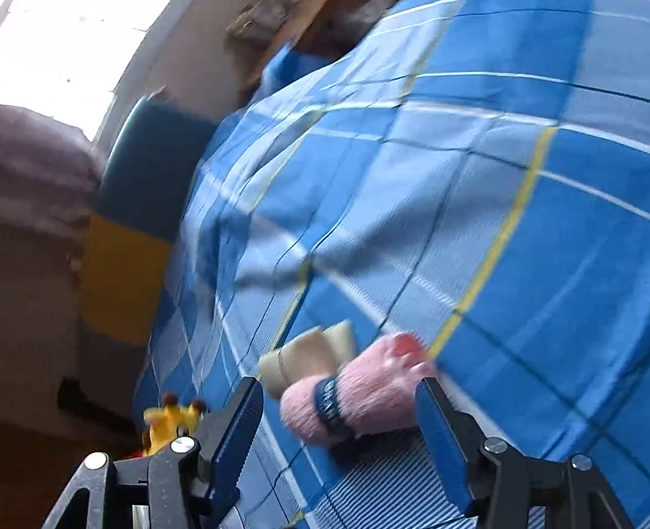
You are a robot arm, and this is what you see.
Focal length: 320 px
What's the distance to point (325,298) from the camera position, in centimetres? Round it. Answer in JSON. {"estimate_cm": 27}
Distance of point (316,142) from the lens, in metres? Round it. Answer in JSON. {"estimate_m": 0.37}
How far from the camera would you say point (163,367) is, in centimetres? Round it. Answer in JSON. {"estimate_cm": 66}
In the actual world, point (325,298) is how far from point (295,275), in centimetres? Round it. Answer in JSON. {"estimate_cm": 5}
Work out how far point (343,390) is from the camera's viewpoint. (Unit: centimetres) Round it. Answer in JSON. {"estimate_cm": 17}
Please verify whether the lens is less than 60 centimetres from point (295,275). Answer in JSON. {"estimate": true}
